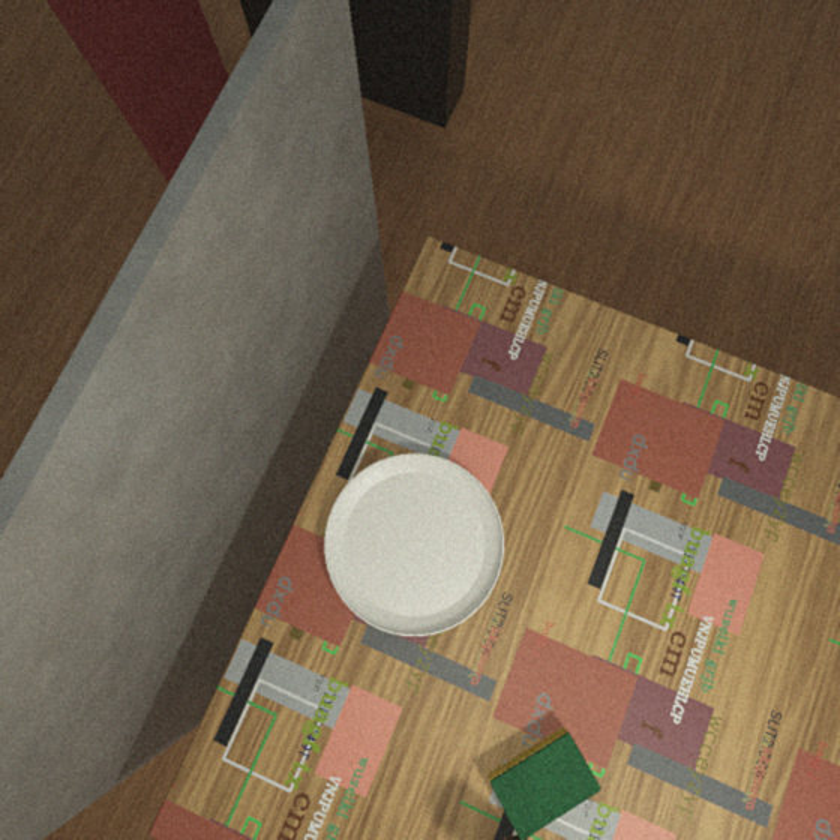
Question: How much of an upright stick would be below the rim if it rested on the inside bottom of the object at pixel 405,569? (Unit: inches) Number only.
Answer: 0.6

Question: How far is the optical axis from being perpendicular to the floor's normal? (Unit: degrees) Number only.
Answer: 78

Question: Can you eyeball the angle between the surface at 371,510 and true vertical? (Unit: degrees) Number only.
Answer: 90

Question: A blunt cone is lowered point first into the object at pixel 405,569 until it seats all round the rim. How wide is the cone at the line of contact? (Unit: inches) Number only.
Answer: 9.1

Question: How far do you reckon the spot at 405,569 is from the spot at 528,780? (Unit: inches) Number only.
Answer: 11.4

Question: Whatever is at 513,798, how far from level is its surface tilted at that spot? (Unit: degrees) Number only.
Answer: 0

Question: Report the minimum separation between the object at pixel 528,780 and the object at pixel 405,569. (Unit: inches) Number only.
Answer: 6.8

